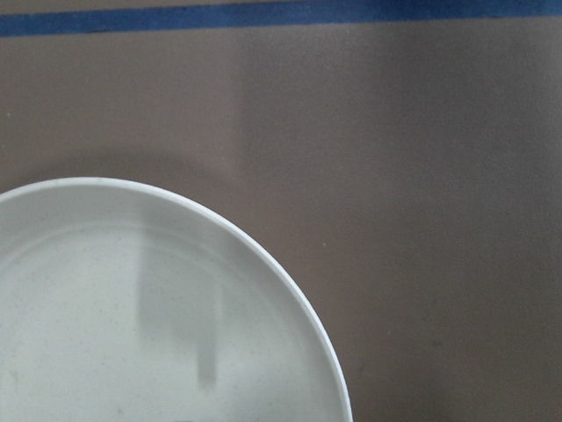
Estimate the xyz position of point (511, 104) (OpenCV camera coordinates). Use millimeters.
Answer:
(91, -42, 162)

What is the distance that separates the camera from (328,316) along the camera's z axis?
0.173 m

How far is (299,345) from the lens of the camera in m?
0.162

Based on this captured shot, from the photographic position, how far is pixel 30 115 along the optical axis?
0.184 m

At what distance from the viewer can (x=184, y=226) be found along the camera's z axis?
0.164 meters

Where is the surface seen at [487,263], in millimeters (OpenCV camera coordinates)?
(84, 22, 165)

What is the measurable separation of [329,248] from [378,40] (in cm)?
8.8

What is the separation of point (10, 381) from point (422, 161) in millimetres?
205

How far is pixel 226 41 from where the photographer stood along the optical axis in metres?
0.173

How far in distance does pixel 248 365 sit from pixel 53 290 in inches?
3.59

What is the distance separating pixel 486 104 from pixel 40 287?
20.3 cm

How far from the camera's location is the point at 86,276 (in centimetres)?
17.5

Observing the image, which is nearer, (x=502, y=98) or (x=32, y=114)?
(x=502, y=98)

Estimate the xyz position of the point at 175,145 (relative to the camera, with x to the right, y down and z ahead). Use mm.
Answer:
(-47, -28, 177)

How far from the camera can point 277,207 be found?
0.568ft

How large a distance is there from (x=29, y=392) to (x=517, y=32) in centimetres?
25.7

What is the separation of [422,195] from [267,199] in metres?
0.064

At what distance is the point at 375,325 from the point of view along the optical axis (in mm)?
171

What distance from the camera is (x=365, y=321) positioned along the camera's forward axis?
17.1 centimetres

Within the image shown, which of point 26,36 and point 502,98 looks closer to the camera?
point 502,98
